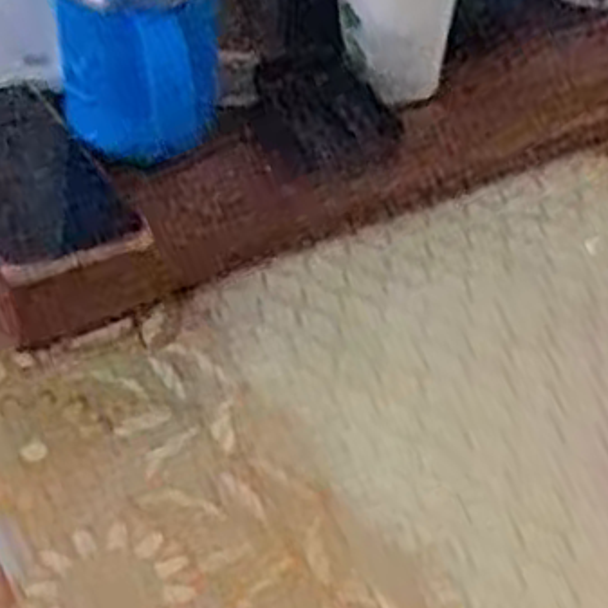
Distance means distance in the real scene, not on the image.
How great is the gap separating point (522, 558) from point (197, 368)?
17.6 cm

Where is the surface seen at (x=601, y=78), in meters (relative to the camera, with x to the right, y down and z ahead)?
(0.182, -0.139, 0.809)

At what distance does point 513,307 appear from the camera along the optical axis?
0.690 meters

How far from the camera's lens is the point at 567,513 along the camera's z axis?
591 millimetres

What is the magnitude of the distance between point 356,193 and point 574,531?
0.808 feet

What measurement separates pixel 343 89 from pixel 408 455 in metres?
0.225

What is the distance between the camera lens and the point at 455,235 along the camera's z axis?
0.734m

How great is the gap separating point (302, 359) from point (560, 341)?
131 millimetres

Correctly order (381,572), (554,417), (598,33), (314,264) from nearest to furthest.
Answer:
1. (381,572)
2. (554,417)
3. (314,264)
4. (598,33)

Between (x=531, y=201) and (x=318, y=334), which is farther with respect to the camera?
(x=531, y=201)

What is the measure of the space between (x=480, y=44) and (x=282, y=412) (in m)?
0.273

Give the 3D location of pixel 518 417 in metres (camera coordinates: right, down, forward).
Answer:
(0.100, 0.052, 0.626)

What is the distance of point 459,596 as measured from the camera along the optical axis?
1.828ft

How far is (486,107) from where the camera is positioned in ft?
2.526

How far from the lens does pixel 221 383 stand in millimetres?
635

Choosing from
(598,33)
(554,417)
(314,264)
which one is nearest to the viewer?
(554,417)

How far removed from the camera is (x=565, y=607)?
55.7 centimetres

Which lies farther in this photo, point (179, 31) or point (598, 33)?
point (598, 33)

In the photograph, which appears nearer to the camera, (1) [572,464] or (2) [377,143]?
(1) [572,464]

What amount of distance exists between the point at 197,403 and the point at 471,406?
0.129 m

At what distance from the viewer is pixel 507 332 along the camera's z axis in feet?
2.204

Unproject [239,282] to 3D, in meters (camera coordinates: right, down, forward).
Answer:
(-0.034, -0.011, 0.689)

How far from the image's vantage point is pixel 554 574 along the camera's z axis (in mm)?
568
